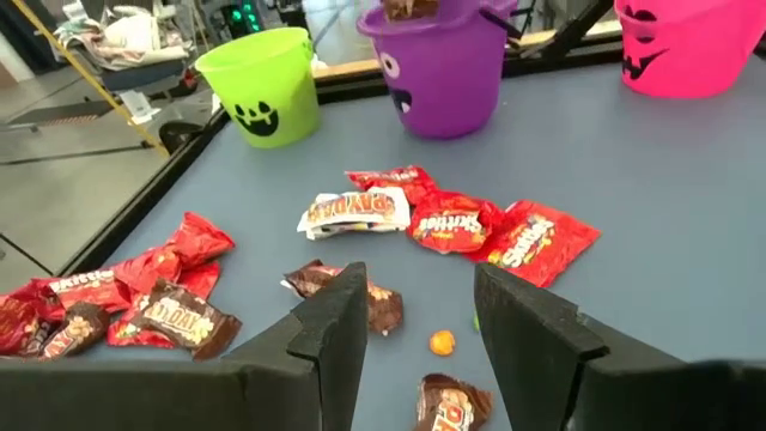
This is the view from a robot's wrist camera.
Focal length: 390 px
Sorting detections by x descending, would the brown candy at 86,319 come after or before an object sitting exactly at the image centre?

after

In the camera's view, which direction should the gripper travel to get farther from the brown candy at 86,319, left or right?

right

If the gripper traveled in a straight line from the camera to each object, which trip would be shorter, the brown Payday bar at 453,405 or the brown candy at 86,319?

the brown Payday bar

Would the brown Payday bar lead if the brown Payday bar and the brown candy at 86,319 got reeled in toward the camera together?

yes

Would a gripper starting at the left edge of the image have more or less risk of hitting the green basket at 254,70 than one at the right edge?

more

